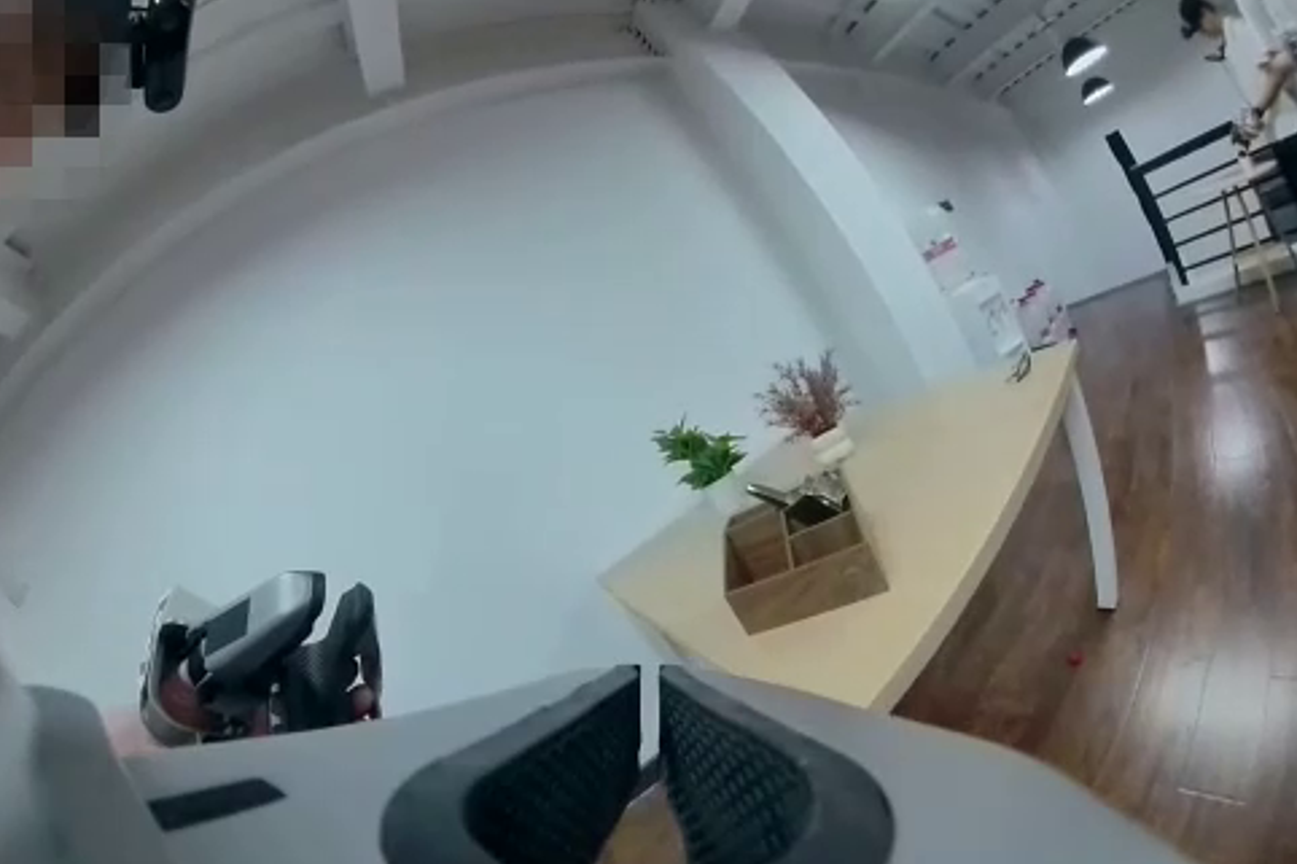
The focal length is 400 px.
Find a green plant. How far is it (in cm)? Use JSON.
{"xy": [706, 448], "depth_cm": 104.8}
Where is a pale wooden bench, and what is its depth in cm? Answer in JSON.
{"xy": [980, 458], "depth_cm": 52.0}
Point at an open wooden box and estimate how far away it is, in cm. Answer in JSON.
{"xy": [808, 558], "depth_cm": 48.1}
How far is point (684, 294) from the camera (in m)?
1.448
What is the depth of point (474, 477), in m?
1.140
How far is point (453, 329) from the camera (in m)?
1.158
